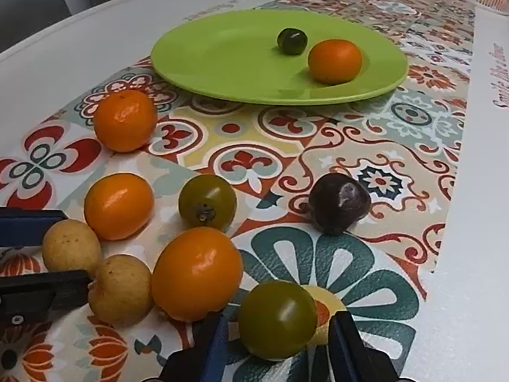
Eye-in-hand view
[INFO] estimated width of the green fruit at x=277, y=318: 3 cm
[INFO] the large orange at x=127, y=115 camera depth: 18 cm
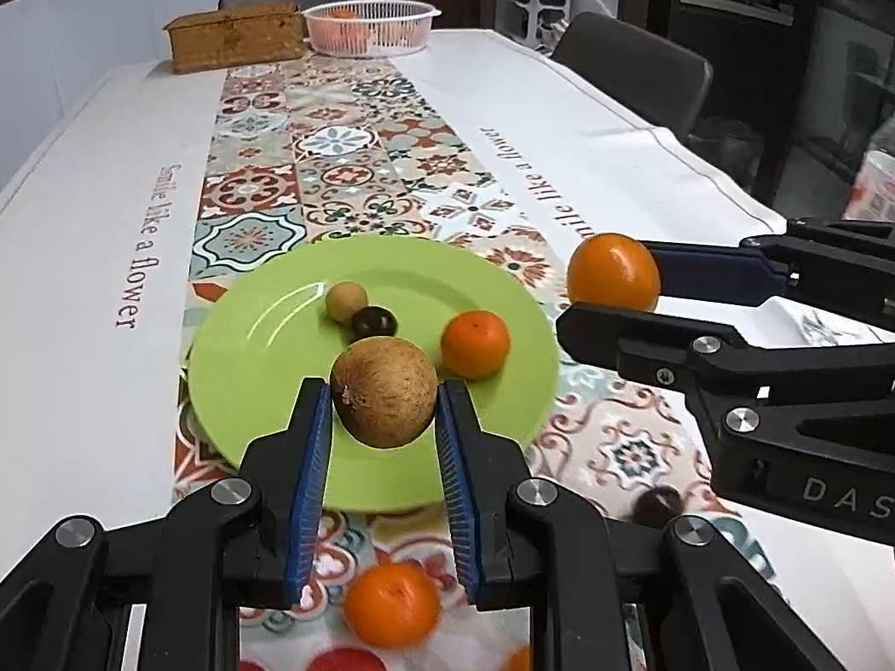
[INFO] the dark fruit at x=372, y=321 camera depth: 31 cm
